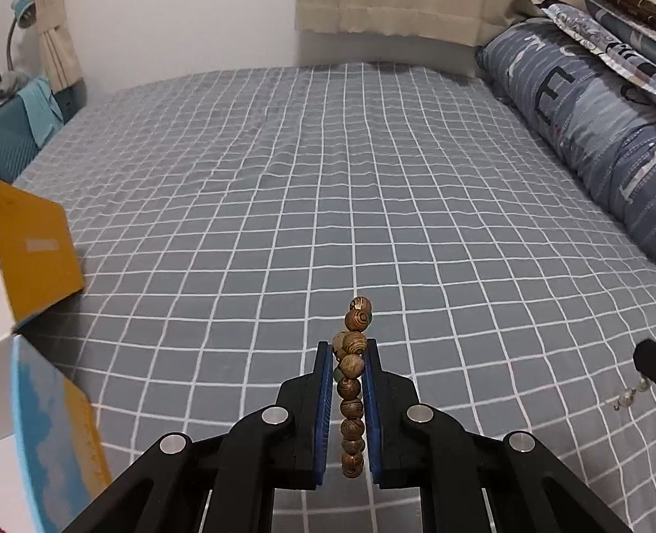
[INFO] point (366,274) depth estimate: 0.372 m
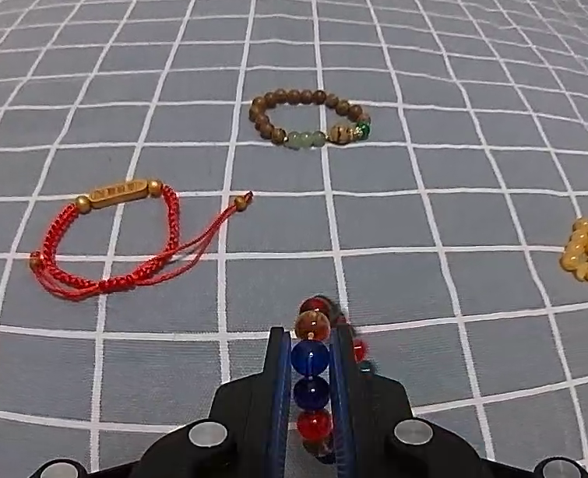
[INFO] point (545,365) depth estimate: 0.187 m
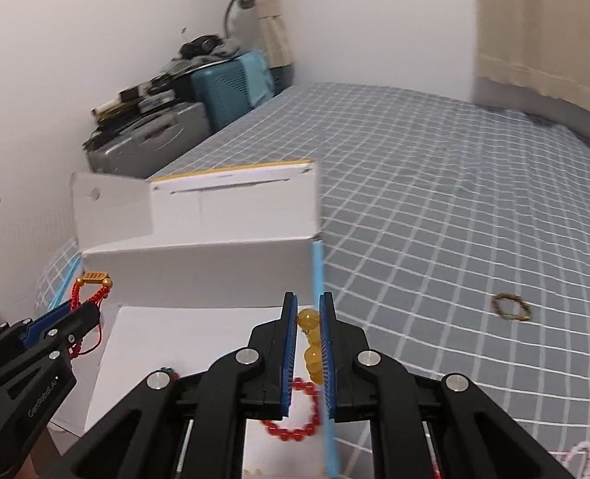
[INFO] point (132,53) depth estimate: 0.806 m
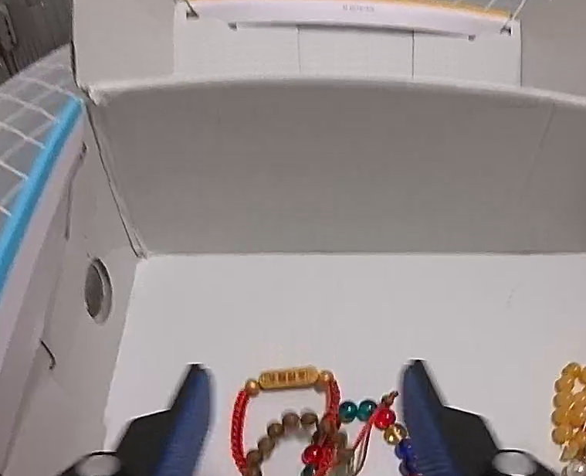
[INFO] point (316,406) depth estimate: 0.225 m
